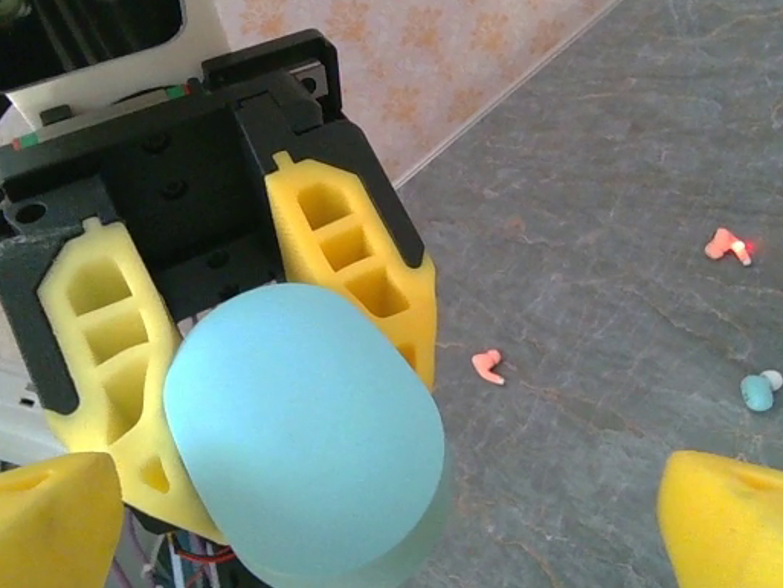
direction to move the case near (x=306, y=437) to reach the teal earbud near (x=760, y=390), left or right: right
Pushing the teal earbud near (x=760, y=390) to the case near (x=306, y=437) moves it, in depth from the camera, closer
